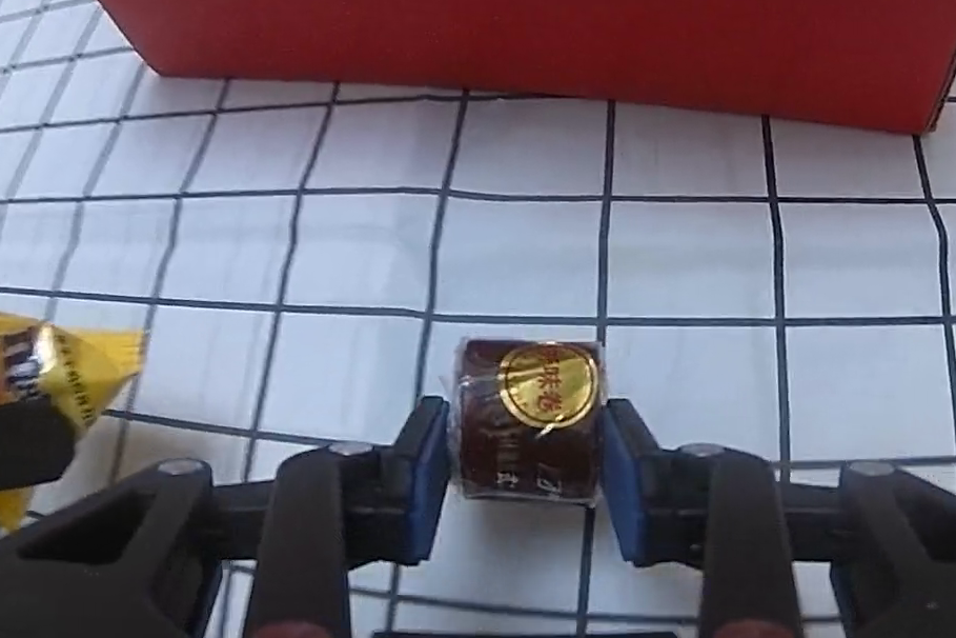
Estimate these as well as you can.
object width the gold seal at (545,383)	1.9 centimetres
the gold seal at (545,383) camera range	14.4 centimetres
